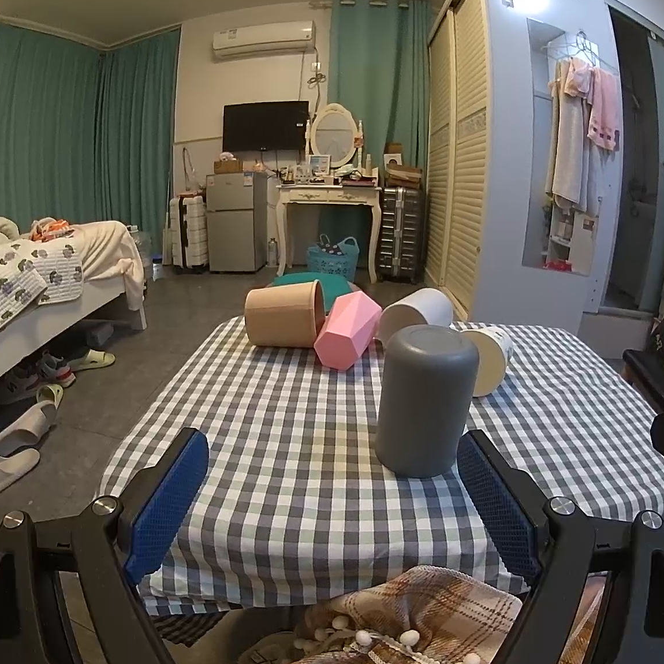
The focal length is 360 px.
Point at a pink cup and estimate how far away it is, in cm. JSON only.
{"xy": [348, 331], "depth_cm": 38.7}
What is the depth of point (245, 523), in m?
0.206
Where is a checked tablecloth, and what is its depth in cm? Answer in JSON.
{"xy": [287, 462], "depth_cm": 26.6}
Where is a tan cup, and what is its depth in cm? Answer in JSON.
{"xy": [283, 314], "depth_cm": 41.0}
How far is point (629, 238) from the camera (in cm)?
192.4
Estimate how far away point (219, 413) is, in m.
0.318
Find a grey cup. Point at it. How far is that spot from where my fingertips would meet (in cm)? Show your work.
Where the fingertips would meet: at (331, 430), depth ≈ 13.1 cm
Grey cup: at (426, 400), depth ≈ 22.7 cm
Forward = object depth − fingertip depth = 22.7 − 13.1 = 9.6 cm
Right of the fingertips ≈ 6.2 cm
Down from the fingertips ≈ 0.7 cm
Distance = √(forward² + right² + down²) = √(9.6² + 6.2² + 0.7²) = 11.4 cm
